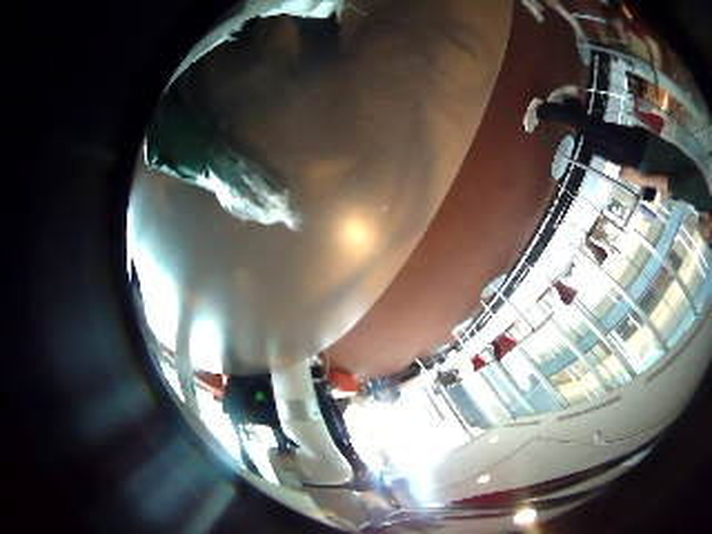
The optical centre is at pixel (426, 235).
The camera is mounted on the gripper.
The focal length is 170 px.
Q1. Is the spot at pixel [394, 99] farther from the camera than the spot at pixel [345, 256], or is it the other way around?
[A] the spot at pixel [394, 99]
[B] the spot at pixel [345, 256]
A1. B

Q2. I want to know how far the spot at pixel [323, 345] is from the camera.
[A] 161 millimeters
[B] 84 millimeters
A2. A

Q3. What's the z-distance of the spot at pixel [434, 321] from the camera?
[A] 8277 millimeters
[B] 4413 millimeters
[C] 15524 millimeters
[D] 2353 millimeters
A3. D

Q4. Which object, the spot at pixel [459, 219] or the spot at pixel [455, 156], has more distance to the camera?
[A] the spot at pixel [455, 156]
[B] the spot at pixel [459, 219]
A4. B

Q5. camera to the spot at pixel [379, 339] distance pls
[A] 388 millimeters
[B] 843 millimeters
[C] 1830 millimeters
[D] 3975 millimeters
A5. C

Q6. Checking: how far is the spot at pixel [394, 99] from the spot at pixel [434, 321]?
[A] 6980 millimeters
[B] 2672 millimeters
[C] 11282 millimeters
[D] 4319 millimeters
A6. B

